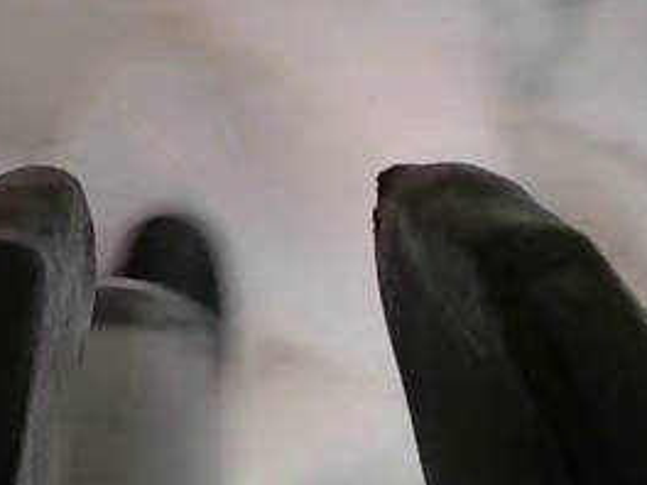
Quick sanity check: pixel [231, 209] more than 1000 millimeters out from the camera?

no

From this vantage point, how far off is pixel [287, 415]?

Roughly 612 millimeters from the viewpoint.

How far off is pixel [474, 224] from whoever took this picture?

I'd estimate 80 millimeters.

what depth is pixel [528, 45] at

Close to 616 millimeters.

Check whether the distance from the camera to pixel [518, 18] is below 1000 millimeters.

yes

Compute the depth difference, pixel [466, 113] minus pixel [381, 246].

Around 510 millimeters, I think.

Calculate the distance from pixel [528, 45] to pixel [474, 224].

Straight line: 561 millimeters.

